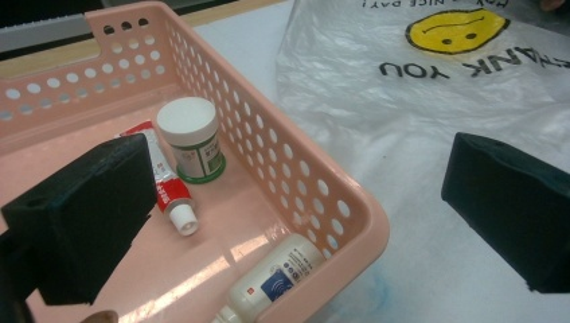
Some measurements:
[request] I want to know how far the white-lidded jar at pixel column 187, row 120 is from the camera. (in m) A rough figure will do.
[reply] 0.20m
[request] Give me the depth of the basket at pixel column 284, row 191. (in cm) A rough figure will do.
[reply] 19cm
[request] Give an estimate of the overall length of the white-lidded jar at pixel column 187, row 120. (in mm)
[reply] 63mm
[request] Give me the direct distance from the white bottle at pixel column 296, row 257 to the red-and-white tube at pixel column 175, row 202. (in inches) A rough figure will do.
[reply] 4in
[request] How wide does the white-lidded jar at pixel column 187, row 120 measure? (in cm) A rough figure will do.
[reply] 3cm
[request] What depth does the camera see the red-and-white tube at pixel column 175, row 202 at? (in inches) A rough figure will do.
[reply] 8in
